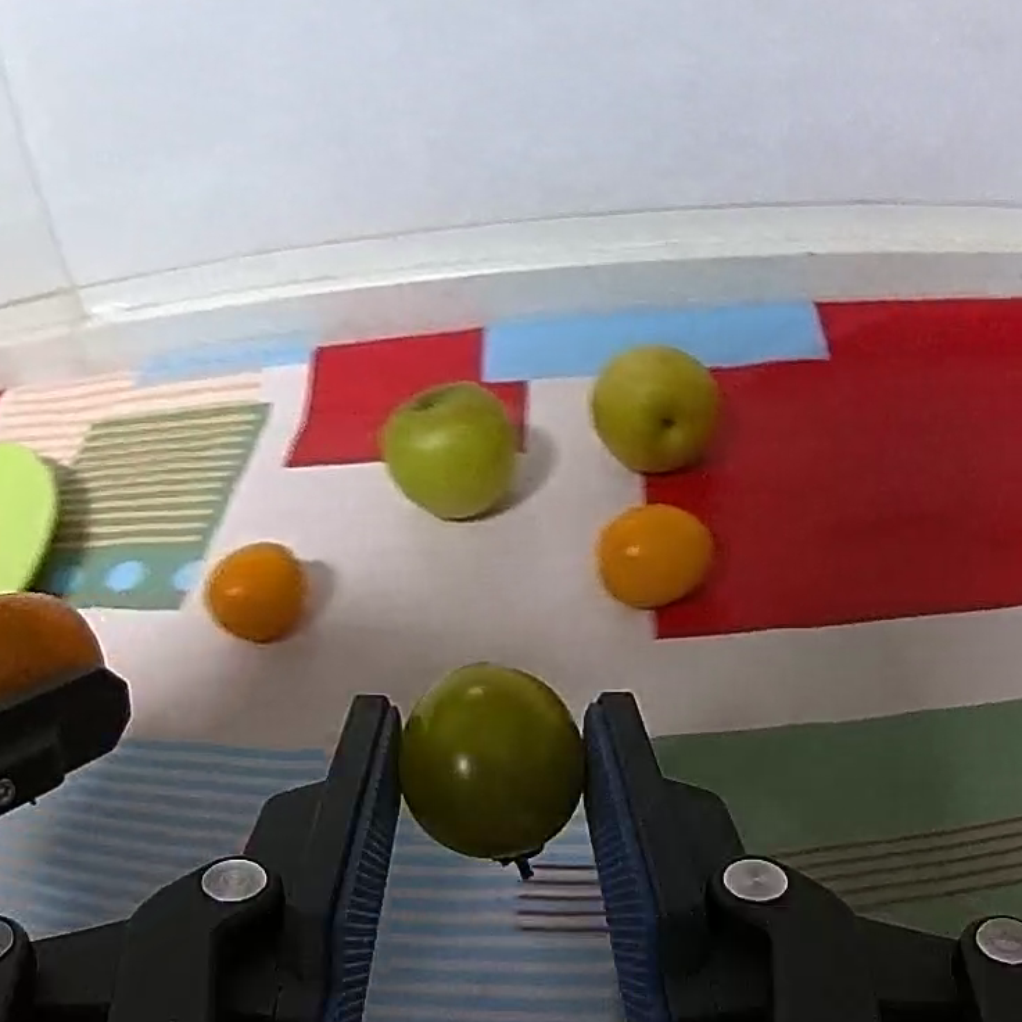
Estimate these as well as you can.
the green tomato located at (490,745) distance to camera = 111 mm
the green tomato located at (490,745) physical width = 27 mm
